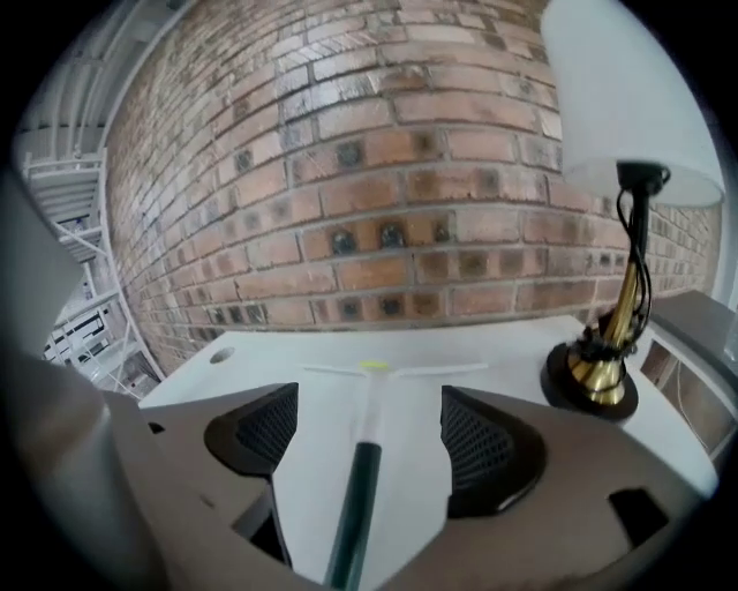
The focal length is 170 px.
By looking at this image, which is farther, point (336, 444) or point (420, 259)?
point (420, 259)

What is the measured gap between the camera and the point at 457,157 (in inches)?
8.23

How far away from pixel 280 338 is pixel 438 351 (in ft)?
1.027

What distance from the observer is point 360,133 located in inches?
8.38

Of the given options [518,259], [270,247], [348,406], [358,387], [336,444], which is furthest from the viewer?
[270,247]

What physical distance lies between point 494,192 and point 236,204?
0.468 m

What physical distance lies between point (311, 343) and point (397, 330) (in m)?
0.167

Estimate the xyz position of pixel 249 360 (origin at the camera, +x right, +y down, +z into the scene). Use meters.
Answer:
(-0.230, 0.127, 0.281)

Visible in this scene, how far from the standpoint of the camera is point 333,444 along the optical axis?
0.147 m

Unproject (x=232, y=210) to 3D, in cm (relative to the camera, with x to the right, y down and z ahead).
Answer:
(-28.3, -17.1, 28.2)

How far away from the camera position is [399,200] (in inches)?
9.69

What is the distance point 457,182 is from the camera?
0.734ft

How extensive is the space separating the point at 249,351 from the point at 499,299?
1.642 ft

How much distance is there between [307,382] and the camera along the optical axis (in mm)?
231

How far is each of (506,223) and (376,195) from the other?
0.219 m

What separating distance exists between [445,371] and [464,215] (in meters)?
0.236

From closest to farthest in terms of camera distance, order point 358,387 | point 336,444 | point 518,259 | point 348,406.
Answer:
point 336,444 < point 348,406 < point 358,387 < point 518,259

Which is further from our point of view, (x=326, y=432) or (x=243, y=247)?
(x=243, y=247)

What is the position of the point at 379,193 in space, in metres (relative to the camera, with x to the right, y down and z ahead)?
(0.015, -0.155, 0.246)

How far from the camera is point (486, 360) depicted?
22.3 cm

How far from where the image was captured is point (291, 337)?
0.346m

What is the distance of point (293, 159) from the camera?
238mm

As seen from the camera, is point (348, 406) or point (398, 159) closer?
point (348, 406)
